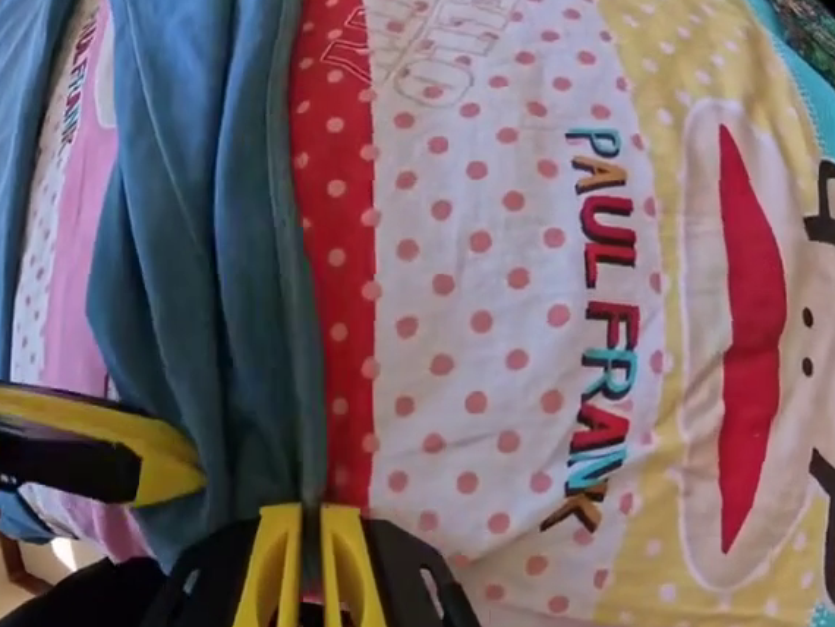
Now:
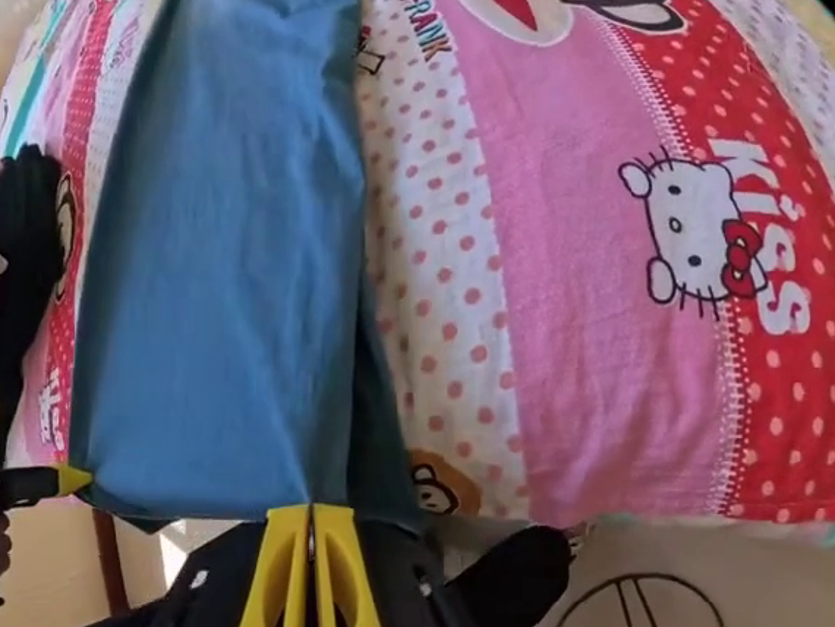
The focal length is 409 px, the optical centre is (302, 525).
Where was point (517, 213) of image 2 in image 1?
[55, 336]
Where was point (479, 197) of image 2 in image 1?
[43, 319]
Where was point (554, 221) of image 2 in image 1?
[67, 345]
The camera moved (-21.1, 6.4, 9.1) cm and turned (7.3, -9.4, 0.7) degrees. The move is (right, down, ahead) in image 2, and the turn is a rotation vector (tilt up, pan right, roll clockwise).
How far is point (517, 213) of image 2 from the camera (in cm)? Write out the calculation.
In image 1: (55, 336)
Lens distortion: too large to triangulate
Depth by eye ~ 14.3 cm
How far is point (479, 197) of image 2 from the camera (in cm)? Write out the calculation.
In image 1: (43, 319)
Lens distortion: too large to triangulate
Depth by eye ~ 15.2 cm
